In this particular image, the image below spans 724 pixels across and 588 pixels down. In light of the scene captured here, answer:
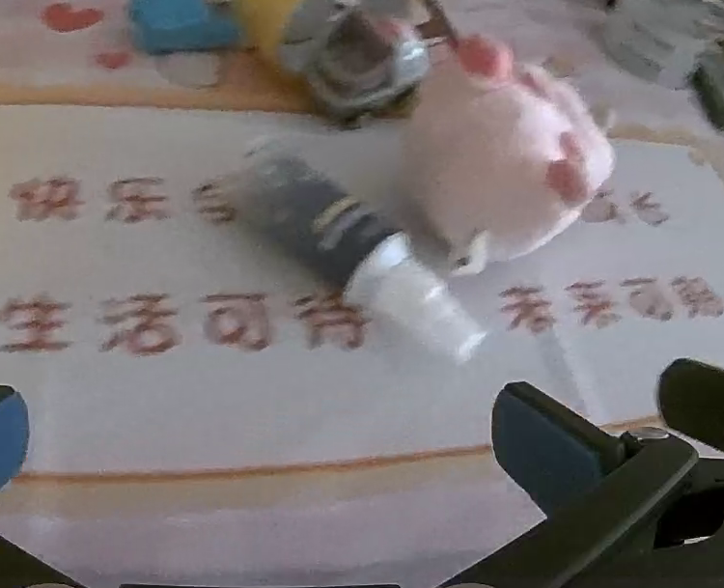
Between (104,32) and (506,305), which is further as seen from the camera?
(104,32)

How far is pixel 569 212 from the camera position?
0.268m

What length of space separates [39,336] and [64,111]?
129 mm

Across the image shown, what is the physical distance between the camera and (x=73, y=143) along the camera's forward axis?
296 millimetres

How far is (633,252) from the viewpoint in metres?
0.351

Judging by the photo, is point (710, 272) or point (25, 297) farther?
point (710, 272)

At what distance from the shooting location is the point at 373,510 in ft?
0.747

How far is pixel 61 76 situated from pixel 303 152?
0.128 meters

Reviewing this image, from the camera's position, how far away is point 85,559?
0.623 feet

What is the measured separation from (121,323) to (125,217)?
0.053 meters

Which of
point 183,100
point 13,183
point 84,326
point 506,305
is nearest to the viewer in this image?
point 84,326

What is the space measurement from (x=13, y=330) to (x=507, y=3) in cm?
44.1

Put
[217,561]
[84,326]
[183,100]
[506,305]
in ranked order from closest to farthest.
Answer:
[217,561]
[84,326]
[506,305]
[183,100]

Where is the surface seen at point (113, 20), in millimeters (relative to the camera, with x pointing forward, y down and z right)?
(367, -152, -138)

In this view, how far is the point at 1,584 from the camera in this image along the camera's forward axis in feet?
0.200

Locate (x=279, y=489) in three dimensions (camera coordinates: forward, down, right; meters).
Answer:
(0.223, 0.062, -0.025)

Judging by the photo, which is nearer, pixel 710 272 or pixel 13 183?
pixel 13 183

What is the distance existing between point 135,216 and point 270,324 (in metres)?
0.072

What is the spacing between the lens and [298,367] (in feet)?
0.838

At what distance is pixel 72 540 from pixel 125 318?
0.279ft

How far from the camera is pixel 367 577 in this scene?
0.214m

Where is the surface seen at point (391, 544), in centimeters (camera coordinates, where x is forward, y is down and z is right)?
(22.2, 8.0, 1.1)

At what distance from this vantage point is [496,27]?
48.2cm
